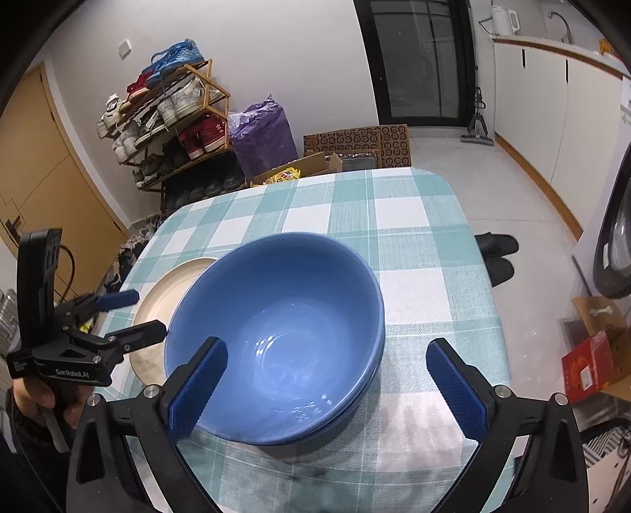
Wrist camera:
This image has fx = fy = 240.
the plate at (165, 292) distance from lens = 12.8 inches
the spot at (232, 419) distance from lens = 5.7 inches
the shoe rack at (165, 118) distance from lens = 27.3 inches
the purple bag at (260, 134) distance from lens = 30.6 inches
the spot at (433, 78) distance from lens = 45.3 inches
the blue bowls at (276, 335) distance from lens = 9.4 inches
